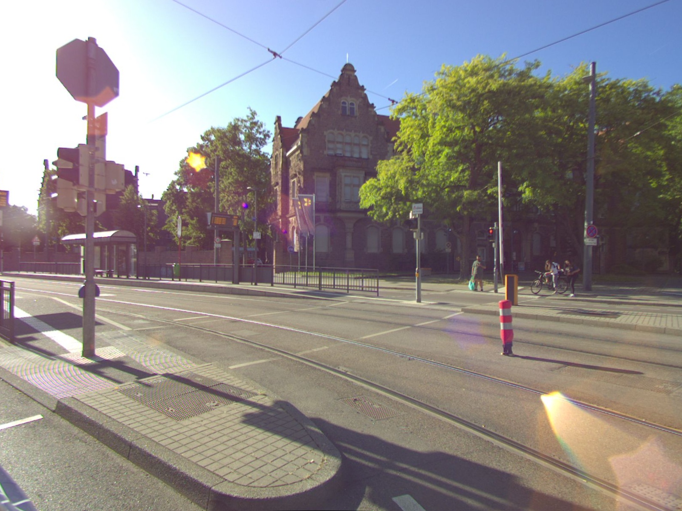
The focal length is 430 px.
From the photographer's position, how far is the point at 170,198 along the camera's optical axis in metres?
58.8

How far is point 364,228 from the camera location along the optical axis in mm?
43502

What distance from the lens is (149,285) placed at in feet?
72.6

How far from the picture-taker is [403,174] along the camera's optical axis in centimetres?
2508

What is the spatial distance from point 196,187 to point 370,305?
186 ft

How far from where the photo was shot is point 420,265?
4201 cm

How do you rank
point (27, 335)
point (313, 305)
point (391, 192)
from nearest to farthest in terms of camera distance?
1. point (27, 335)
2. point (313, 305)
3. point (391, 192)

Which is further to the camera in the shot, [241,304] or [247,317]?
[241,304]

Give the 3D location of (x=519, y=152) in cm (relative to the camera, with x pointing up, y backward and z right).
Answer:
(524, -2266, 933)

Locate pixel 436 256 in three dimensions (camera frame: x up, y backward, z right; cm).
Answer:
(-11, -4157, 921)

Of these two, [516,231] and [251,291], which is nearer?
[251,291]

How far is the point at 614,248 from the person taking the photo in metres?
56.9

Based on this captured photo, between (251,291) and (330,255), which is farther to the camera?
(330,255)

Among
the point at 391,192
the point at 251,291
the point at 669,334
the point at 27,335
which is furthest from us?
the point at 391,192

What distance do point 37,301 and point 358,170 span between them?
1333 inches

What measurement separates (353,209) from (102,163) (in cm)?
3577

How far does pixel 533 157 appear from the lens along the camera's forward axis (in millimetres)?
22878

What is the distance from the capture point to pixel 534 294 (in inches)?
731

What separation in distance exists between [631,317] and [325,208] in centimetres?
3394

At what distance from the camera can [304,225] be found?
112 feet

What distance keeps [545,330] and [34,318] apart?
1072cm

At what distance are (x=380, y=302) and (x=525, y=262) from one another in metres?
43.2

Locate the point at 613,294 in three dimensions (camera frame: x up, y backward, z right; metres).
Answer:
(-1.54, -17.89, 11.12)
